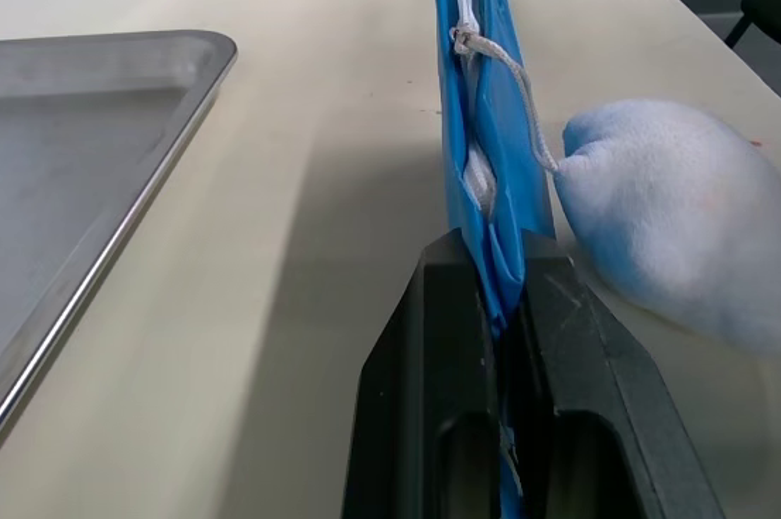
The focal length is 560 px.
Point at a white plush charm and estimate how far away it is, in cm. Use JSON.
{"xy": [685, 217], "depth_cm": 13.5}
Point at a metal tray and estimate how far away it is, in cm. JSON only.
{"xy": [64, 196], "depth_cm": 23.5}
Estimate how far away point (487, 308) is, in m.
0.07
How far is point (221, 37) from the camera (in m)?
0.30
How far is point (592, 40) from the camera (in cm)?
32.1
